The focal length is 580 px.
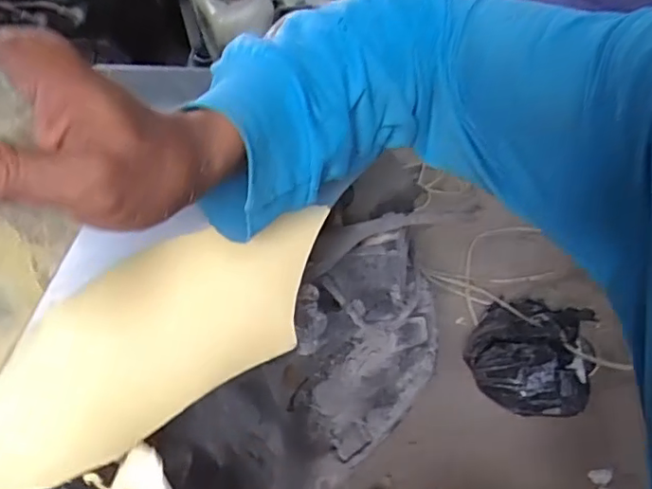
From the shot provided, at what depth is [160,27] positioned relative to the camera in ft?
2.959

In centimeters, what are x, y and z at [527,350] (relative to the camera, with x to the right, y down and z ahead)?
(35.2, 18.5, 101.2)

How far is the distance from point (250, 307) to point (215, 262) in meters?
0.043

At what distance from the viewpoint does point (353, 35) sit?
0.352 metres

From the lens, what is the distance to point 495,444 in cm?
98.6

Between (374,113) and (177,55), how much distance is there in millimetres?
700

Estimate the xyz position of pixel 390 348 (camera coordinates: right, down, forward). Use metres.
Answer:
(0.094, 0.151, 0.841)

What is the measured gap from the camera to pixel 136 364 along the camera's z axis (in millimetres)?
347

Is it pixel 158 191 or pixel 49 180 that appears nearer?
pixel 49 180

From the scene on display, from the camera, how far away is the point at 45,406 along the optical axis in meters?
0.313

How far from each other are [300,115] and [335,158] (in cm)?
3.5

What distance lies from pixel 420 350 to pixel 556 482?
13.90 inches

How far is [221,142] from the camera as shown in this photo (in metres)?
0.278

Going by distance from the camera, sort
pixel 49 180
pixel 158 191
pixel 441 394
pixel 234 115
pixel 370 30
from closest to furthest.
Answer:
pixel 49 180
pixel 158 191
pixel 234 115
pixel 370 30
pixel 441 394

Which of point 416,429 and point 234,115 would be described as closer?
point 234,115

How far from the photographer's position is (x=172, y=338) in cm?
36.1

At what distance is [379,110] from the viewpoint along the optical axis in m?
0.368

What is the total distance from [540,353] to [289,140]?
0.843 m

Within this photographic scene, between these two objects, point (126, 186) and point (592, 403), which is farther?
point (592, 403)

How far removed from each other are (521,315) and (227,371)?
876 millimetres

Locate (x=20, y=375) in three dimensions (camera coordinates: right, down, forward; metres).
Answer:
(-0.161, 0.069, 0.304)

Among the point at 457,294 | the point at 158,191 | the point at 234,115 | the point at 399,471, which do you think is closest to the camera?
the point at 158,191

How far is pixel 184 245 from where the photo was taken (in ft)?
1.145
